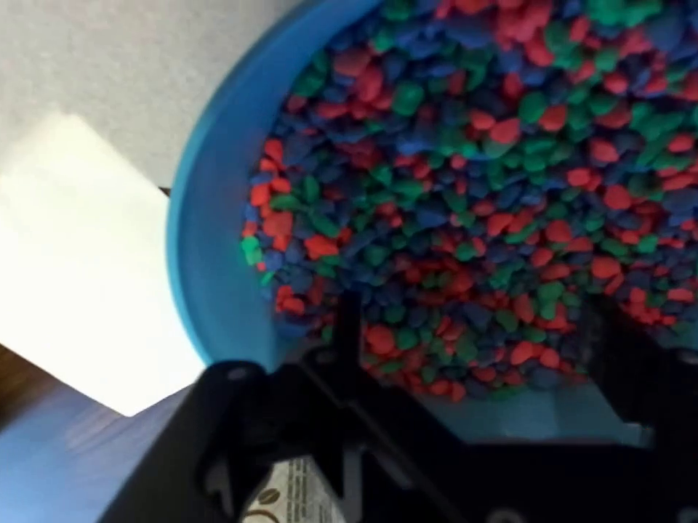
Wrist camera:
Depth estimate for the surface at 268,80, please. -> Looks like 4.4 inches.
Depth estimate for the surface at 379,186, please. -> Looks like 6.1 inches.
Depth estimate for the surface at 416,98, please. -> Looks like 4.8 inches.
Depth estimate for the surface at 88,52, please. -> Looks like 6.5 inches.
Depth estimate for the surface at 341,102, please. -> Looks like 5.1 inches.
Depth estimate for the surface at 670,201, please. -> Looks like 5.7 inches.
